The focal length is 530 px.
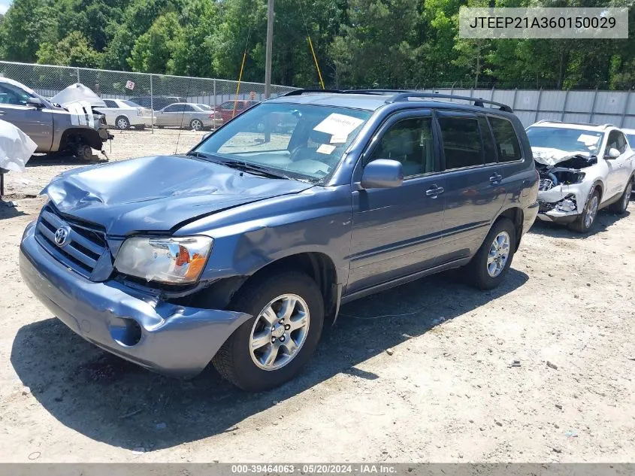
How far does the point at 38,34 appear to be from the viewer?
253ft

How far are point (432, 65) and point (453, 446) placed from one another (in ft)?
142

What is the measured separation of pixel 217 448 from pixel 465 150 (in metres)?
3.43

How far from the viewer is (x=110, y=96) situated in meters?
23.8

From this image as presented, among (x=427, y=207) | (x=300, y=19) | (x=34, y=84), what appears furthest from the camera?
(x=300, y=19)

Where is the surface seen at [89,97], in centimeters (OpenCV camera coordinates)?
(-706, -435, 1634)

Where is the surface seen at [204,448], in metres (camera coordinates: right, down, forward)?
(-0.62, 1.15, 2.88)

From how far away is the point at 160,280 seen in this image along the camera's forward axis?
2.88 m

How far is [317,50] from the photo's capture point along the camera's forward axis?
4556 cm

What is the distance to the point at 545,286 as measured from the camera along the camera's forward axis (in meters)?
6.12

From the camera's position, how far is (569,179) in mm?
8781

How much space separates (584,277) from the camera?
6590 millimetres

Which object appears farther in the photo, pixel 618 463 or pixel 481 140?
pixel 481 140

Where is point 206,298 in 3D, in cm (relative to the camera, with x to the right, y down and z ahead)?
(-63, 35, 300)

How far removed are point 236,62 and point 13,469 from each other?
49.7 meters

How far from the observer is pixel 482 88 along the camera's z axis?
106 ft

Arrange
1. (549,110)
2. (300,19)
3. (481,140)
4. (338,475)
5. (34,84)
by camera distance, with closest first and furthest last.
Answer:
(338,475) < (481,140) < (34,84) < (549,110) < (300,19)

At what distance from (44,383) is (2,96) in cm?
973

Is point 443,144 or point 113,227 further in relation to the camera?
point 443,144

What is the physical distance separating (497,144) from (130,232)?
12.7 ft

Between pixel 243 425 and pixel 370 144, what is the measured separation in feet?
7.04

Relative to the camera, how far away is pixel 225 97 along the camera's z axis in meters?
28.3
